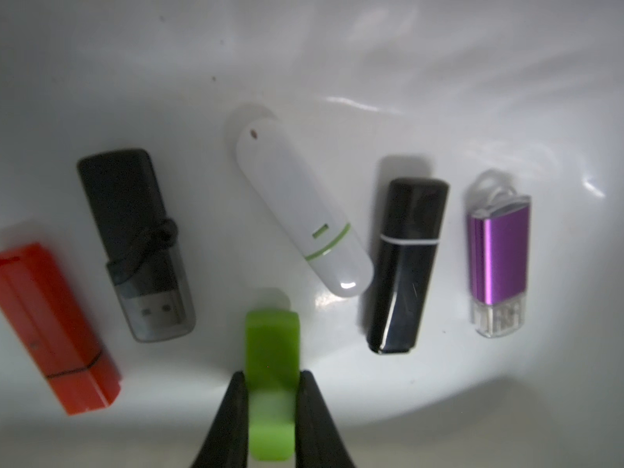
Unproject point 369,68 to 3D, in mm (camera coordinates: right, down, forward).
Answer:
(15, -41, 72)

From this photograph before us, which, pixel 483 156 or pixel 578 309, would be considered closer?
pixel 483 156

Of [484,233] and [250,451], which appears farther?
[484,233]

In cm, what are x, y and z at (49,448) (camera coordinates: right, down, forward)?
(-10.2, 7.8, 9.0)

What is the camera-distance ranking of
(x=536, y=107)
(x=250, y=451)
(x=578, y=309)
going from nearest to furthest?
(x=250, y=451) < (x=536, y=107) < (x=578, y=309)

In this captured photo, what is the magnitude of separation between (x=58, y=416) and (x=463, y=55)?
0.567 ft

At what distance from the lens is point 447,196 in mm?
82

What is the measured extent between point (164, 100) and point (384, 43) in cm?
5.9

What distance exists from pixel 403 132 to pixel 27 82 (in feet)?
0.33

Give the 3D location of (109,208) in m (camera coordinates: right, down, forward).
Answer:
(-0.054, -0.006, 0.064)

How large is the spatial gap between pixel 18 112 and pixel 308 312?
9.8 centimetres

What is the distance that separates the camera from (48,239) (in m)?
0.07

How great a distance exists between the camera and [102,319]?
80 millimetres

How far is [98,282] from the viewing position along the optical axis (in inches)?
2.98

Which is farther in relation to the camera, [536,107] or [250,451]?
[536,107]

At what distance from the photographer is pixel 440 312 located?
0.10m

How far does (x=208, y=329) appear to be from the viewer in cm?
8.9

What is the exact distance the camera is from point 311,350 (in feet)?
0.33

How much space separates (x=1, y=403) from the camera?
8.0cm

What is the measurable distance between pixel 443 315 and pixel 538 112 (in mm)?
67

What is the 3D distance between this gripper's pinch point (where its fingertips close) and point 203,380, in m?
0.03

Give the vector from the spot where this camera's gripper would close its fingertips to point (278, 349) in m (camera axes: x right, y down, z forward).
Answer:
(0.000, -0.017, -0.014)

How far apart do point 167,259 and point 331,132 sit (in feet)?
0.19

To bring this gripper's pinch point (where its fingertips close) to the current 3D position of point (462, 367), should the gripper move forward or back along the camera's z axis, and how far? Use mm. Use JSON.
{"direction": "forward", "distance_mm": 19}

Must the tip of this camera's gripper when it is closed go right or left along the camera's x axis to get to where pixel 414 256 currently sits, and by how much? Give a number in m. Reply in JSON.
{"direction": "right", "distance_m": 0.042}

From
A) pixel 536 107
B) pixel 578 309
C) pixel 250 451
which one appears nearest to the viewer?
pixel 250 451

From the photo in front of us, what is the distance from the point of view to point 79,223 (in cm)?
6.9
